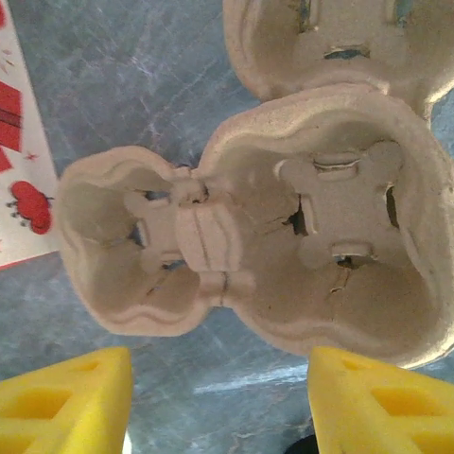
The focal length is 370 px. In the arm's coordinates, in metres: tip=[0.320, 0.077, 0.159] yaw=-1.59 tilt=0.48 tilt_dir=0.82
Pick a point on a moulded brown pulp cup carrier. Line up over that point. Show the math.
Moulded brown pulp cup carrier: at (314, 222)
Where the gripper would land: (292, 269)
Gap right in the image ≈ 0.010 m
Gap up in the image ≈ 0.023 m
Image right, in the arm's axes = (cos(yaw), sin(yaw)) = (cos(-1.59), sin(-1.59)) = (-0.019, -1.000)
Image up, in the arm's axes = (-sin(yaw), cos(yaw)) = (1.000, -0.019)
Move = gap right · image right + gap up · image up = 0.010 · (-0.019, -1.000) + 0.023 · (1.000, -0.019) = (0.023, -0.010) m
Target = tip + move = (0.320, 0.077) + (0.023, -0.010) = (0.343, 0.067) m
Length of the move = √(0.023² + (-0.010)²) = 0.025 m
Already lined up (within 0.02 m)? 0.025 ≥ 0.02, so no
